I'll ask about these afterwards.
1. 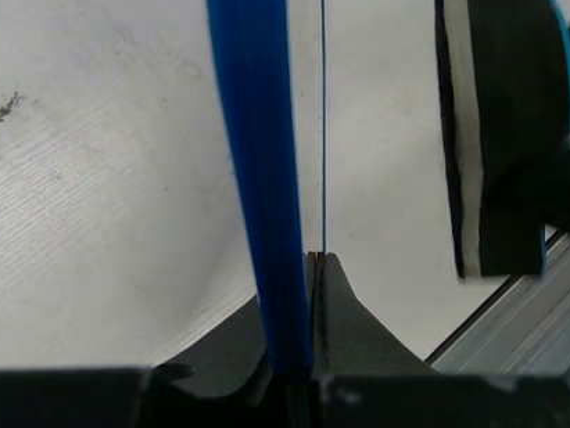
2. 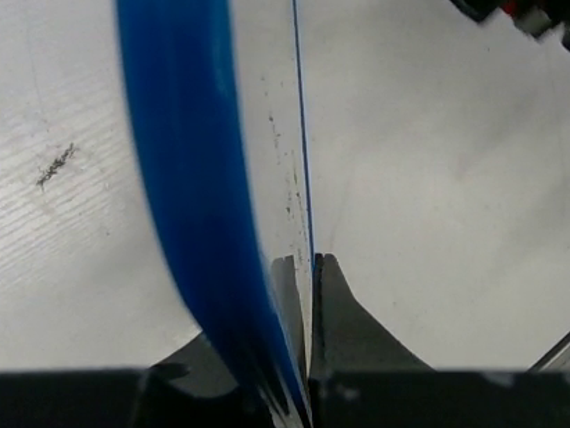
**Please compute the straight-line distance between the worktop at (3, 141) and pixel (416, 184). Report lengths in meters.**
0.248 metres.

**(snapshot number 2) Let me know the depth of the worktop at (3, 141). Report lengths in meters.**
0.295 metres.

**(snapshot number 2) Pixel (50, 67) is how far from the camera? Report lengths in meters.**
0.302 metres.

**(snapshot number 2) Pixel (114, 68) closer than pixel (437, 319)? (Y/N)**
Y.

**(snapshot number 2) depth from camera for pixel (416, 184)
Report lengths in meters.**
0.367 metres.

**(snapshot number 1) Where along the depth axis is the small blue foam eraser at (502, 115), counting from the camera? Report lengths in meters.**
0.090 metres.

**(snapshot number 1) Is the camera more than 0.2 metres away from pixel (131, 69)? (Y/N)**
Y.

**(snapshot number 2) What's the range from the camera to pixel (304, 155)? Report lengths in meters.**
0.345 metres.

